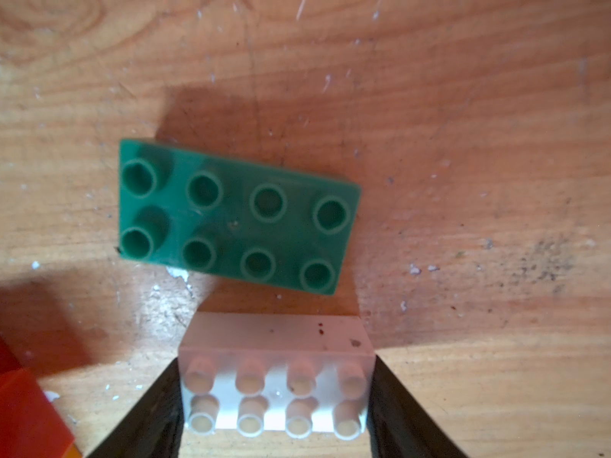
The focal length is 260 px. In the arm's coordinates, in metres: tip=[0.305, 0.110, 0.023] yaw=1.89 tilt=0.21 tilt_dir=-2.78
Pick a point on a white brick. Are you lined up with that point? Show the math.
White brick: pixel (275, 337)
Where the gripper would land: (279, 370)
Error right in the image ≈ -0.001 m
Error up in the image ≈ 0.015 m
Image right, in the arm's axes = (cos(yaw), sin(yaw)) = (cos(1.89), sin(1.89)) = (-0.314, 0.949)
Image up, in the arm's axes = (-sin(yaw), cos(yaw)) = (-0.949, -0.314)
Move = error right × image right + error up × image up = -0.001 × (-0.314, 0.949) + 0.015 × (-0.949, -0.314) = (-0.014, -0.006) m
Target = tip + move = (0.305, 0.110) + (-0.014, -0.006) = (0.291, 0.104) m
Length of the move = √((-0.014)² + (-0.006)²) = 0.015 m
Lined up (within 0.02 m)? 0.015 < 0.02, so yes
